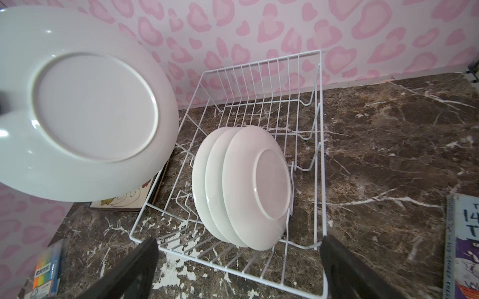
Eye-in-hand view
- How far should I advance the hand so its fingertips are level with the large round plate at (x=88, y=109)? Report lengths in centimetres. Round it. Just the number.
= 12
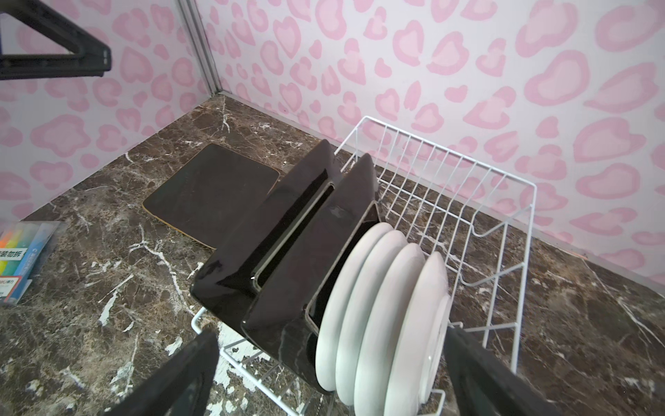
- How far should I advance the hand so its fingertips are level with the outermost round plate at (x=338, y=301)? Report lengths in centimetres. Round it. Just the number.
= 10
